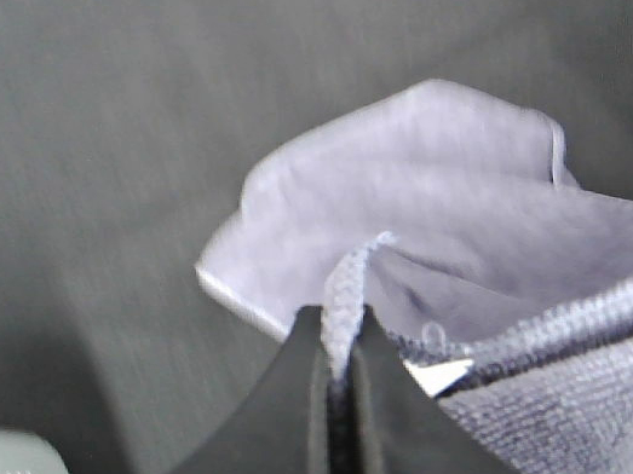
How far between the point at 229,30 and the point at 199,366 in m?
0.271

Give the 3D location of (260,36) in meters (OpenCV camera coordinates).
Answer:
(-0.046, -0.166, 0.488)

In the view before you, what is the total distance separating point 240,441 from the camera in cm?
7.4

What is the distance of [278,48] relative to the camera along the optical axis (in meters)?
0.483

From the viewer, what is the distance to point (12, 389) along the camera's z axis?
42.7 cm

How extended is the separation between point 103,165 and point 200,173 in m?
0.078

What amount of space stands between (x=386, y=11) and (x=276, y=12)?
0.303ft

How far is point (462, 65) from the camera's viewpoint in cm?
46.2

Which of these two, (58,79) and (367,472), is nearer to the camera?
(367,472)

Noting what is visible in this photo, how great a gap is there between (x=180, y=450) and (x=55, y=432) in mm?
87

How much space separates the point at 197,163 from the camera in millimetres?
461

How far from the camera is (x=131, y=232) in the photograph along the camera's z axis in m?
0.451

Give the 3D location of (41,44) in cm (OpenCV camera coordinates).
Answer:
(-23.3, -16.4, 50.7)

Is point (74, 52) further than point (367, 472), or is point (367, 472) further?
point (74, 52)

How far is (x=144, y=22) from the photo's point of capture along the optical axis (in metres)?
0.503

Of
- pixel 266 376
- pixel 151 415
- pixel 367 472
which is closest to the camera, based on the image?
pixel 367 472

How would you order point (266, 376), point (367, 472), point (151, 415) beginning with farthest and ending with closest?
point (151, 415) > point (266, 376) > point (367, 472)

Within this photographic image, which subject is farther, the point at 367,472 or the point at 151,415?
the point at 151,415

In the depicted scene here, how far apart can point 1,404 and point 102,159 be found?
0.611 feet

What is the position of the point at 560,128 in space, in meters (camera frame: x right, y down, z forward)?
(0.179, -0.079, 0.430)

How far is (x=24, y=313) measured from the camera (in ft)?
1.447

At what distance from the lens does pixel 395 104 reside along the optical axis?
1.466 ft

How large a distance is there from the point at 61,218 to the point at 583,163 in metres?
0.390
